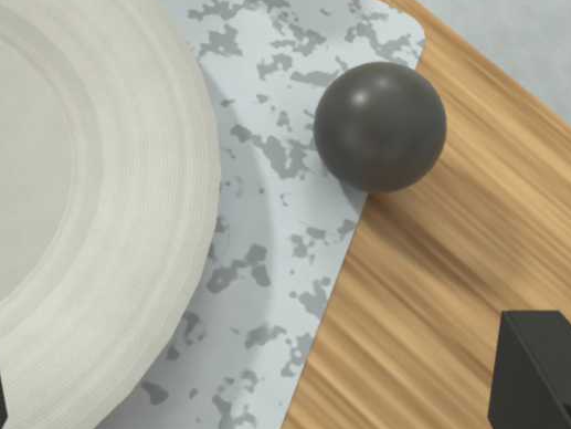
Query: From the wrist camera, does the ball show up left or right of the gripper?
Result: Right for the ball.
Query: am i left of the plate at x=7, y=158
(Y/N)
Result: N
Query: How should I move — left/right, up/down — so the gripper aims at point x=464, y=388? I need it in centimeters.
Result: I'd say 5.7 centimetres to the right and 5.0 centimetres down.
